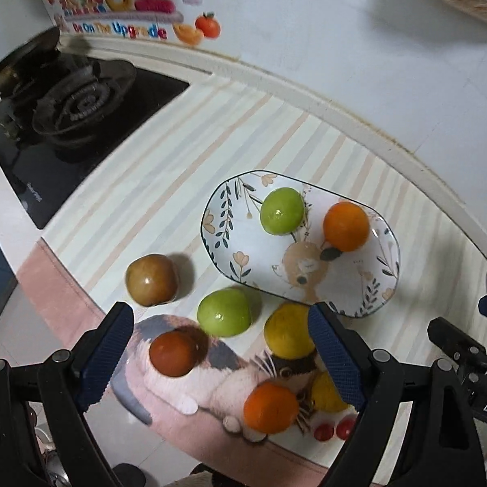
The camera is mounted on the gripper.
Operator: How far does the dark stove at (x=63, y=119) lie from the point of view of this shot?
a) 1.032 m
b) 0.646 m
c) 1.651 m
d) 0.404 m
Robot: d
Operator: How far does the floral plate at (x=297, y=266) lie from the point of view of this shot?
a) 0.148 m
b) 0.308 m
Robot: b
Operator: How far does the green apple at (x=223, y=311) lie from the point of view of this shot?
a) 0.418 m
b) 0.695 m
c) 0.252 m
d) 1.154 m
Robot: c
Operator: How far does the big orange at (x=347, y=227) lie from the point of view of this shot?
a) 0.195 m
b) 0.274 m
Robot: b
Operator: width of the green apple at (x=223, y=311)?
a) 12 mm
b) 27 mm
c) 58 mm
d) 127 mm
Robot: c
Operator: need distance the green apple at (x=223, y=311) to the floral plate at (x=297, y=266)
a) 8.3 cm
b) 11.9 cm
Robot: b
